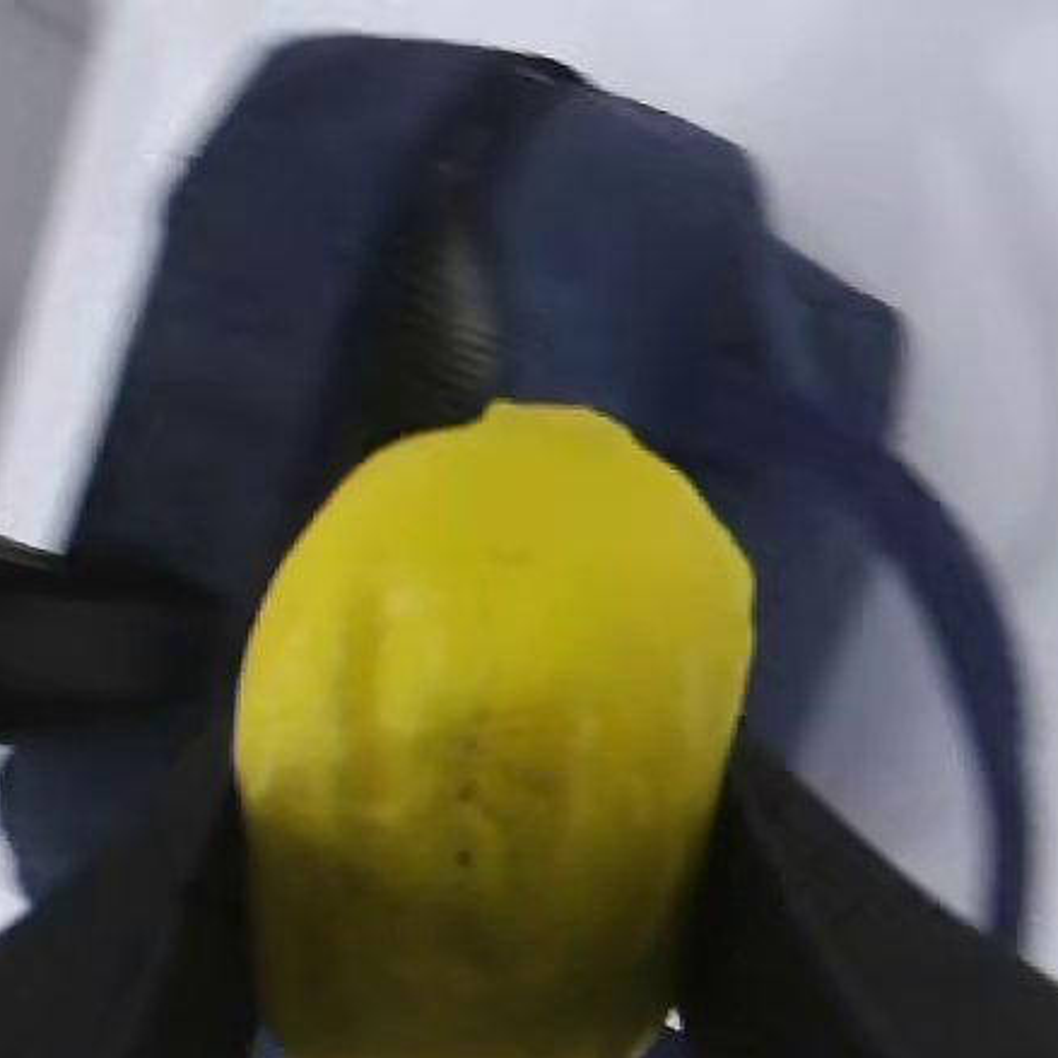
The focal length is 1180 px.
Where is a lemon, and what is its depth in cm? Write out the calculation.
Position in the image: (495, 668)
Edge pixels: (237, 714), (709, 824)
Size in pixels = √((709 - 237)² + (824 - 714)²) = 485 px
Real size ≈ 4.0 cm
Depth = focal length · real size / size in pixels = 1180 · 4.0 / 485 = 9.7 cm
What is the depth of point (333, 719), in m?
0.093
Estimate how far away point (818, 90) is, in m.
0.371
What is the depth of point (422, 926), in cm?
9.2
